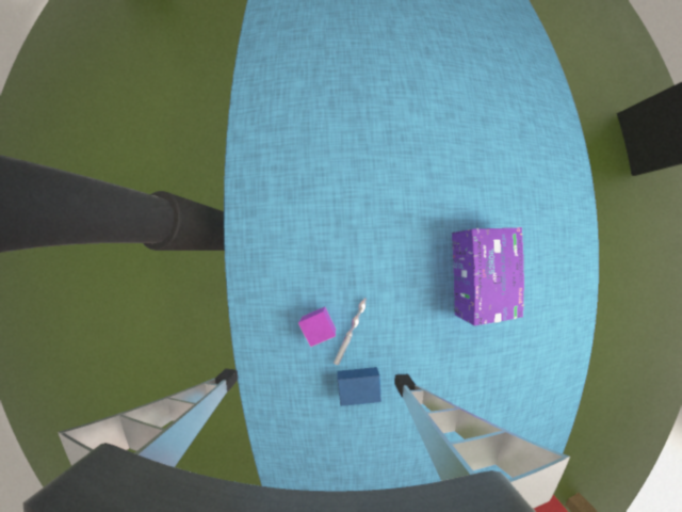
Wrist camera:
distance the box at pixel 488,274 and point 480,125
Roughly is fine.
24cm
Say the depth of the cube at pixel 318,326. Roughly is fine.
33cm
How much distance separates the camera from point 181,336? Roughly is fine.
114cm
